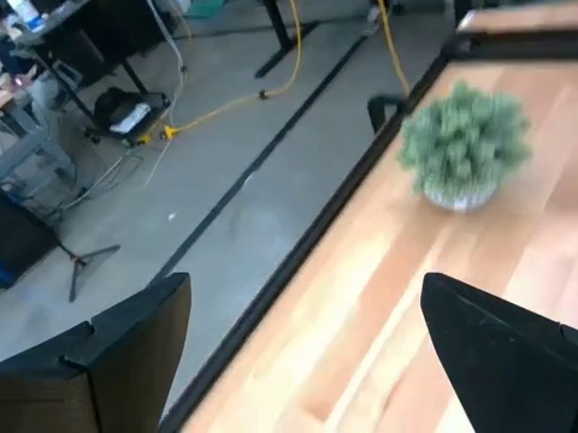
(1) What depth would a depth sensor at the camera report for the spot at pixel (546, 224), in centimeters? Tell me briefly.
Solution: Close to 48 cm.
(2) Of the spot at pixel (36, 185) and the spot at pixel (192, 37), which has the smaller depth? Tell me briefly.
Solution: Should be the spot at pixel (36, 185).
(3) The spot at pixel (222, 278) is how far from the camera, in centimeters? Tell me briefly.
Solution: I'd estimate 177 cm.
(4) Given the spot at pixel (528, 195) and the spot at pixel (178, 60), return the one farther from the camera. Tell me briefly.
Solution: It would be the spot at pixel (178, 60).
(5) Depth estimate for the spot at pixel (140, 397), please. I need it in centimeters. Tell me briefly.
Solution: 7 cm, roughly.
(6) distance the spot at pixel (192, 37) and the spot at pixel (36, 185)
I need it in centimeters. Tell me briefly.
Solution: Estimated: 242 cm.
